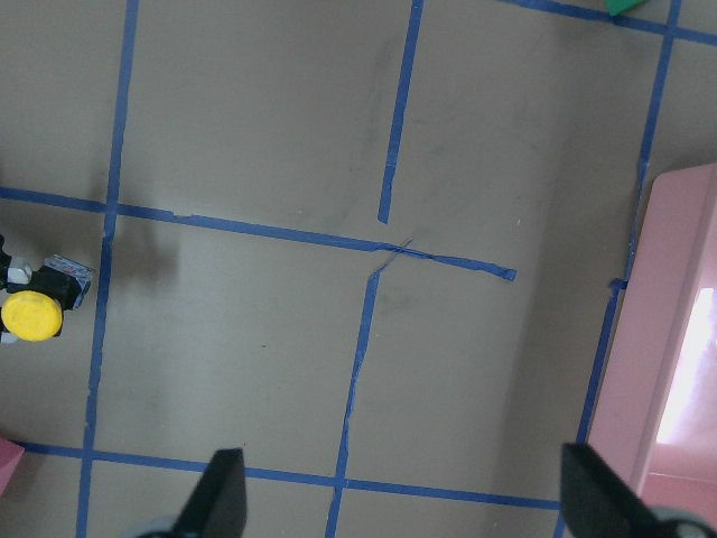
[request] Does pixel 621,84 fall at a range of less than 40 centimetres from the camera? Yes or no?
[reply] No
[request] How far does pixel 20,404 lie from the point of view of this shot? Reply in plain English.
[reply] Pixel 20,404 appears at a camera distance of 48.0 centimetres.
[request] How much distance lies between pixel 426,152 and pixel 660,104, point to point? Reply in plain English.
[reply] distance from pixel 426,152 to pixel 660,104 is roughly 22.4 centimetres
